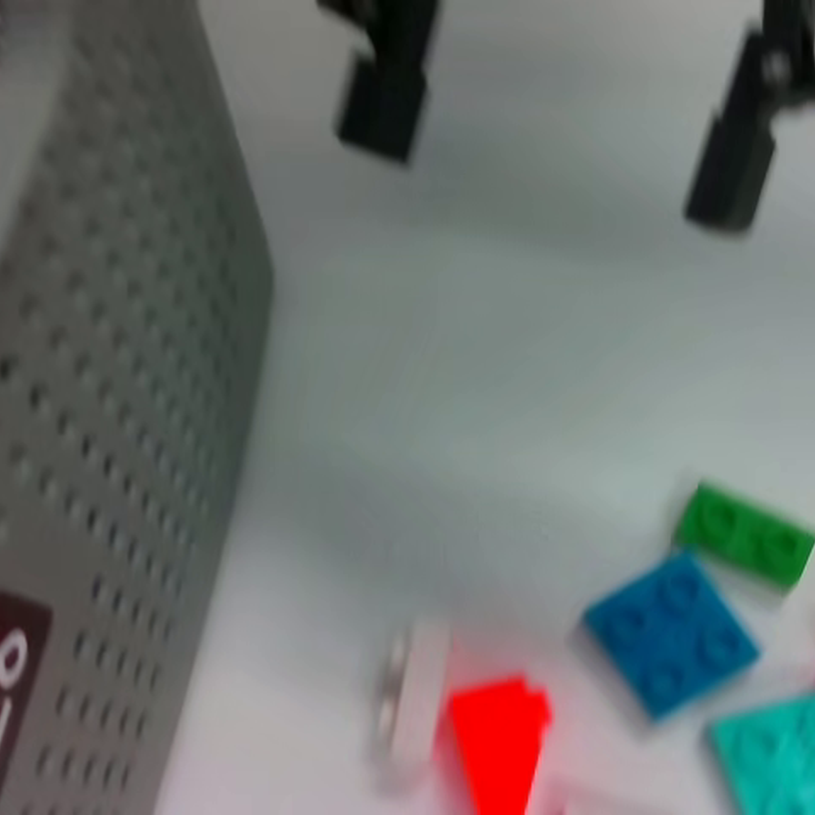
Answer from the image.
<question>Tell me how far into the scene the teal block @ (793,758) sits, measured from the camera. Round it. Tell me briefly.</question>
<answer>Looks like 24 cm.</answer>
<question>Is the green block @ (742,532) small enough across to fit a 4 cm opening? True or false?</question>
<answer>true</answer>
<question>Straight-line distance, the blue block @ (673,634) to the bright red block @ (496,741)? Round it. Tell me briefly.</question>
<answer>Best guess: 5 cm.</answer>
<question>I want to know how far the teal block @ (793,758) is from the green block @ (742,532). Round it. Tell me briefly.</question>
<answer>approx 5 cm</answer>
